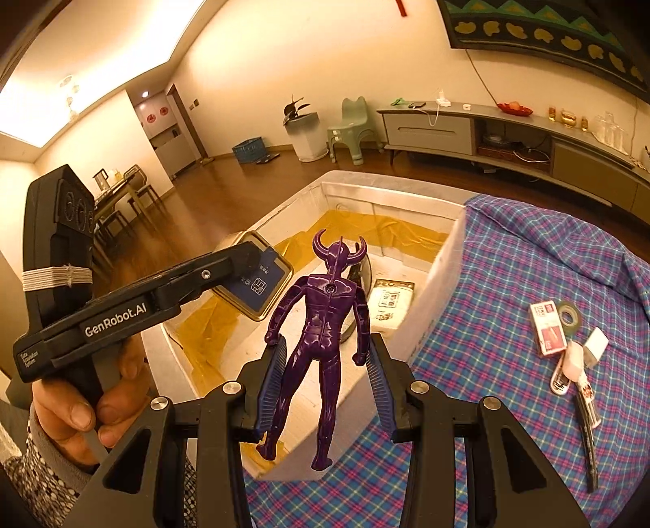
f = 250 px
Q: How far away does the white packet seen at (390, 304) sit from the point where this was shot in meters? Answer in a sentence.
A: The camera is 0.29 m from the white packet seen at (390, 304).
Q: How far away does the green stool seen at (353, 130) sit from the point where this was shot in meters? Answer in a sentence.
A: The camera is 1.68 m from the green stool seen at (353, 130).
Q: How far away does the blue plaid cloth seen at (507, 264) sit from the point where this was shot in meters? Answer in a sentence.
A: The camera is 0.30 m from the blue plaid cloth seen at (507, 264).
